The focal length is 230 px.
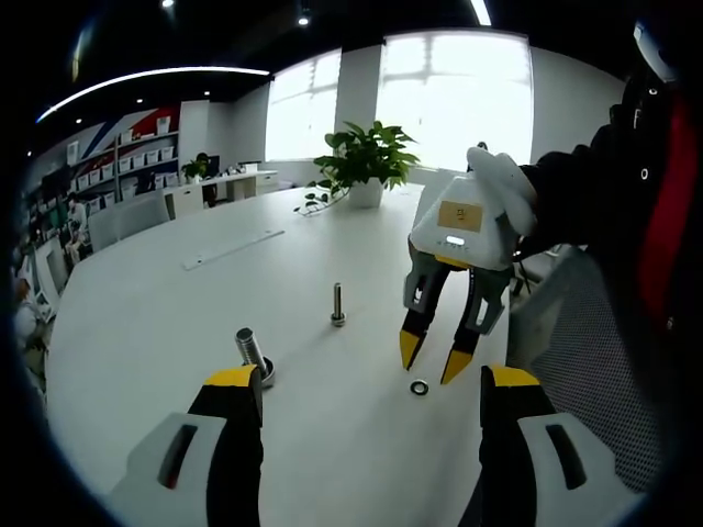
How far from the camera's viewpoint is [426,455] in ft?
0.48

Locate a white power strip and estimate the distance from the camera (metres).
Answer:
[232,248], 0.497 metres

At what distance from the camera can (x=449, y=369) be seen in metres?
0.19

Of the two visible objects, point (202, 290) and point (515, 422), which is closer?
point (515, 422)

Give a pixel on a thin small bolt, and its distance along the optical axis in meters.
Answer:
[337,304], 0.285 meters

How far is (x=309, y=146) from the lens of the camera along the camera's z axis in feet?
10.99

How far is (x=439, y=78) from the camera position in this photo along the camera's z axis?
194.8 centimetres

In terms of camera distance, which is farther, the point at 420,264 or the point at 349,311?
the point at 349,311

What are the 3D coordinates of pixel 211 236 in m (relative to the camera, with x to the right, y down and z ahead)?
(-0.457, -0.094, 0.571)

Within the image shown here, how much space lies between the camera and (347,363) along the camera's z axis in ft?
0.79

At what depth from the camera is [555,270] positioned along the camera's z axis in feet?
0.87

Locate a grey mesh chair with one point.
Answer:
(593, 374)

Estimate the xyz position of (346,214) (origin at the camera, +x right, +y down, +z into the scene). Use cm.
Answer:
(-7.2, -19.3, 82.1)

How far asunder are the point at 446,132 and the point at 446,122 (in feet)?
0.41

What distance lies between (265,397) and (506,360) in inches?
12.07

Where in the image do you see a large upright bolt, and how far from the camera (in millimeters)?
(254,354), 182 millimeters

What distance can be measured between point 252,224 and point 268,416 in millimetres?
645

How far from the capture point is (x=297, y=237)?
585 millimetres

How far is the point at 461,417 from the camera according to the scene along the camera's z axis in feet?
0.59

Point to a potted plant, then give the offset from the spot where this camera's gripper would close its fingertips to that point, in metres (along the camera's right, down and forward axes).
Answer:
[363,165], offset (-0.017, -0.444, 0.694)

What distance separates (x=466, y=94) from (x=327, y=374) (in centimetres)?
288.7

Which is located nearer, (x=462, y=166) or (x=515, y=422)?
(x=515, y=422)
